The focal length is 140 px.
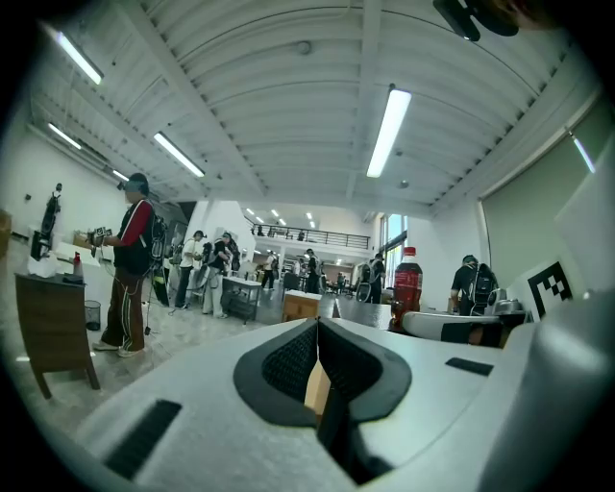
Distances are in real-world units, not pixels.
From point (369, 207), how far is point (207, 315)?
372.4 cm

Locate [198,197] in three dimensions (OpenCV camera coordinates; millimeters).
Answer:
(-3083, -1320, 3322)

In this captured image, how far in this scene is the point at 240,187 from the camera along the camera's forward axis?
10.207 feet

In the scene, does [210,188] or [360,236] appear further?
[360,236]

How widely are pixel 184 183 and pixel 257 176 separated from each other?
210.2cm

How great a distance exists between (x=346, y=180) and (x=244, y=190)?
7.452 feet

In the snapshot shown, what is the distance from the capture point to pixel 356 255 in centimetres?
418.5

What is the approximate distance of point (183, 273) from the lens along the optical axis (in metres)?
2.169

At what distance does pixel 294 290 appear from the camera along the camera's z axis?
9.400ft

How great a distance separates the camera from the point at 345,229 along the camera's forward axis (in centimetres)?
425.8

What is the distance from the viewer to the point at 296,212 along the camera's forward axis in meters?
4.294

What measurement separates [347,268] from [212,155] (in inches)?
176.21

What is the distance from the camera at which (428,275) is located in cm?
253.1

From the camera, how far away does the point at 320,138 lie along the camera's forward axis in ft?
5.464

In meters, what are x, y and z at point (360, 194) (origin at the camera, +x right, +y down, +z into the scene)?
(1.019, -1.023, 2.752)

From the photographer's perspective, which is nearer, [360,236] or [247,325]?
[247,325]

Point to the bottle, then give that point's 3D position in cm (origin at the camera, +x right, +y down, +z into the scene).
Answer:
[406, 279], at (19.5, 6.9, 25.8)

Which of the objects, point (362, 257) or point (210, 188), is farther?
point (362, 257)
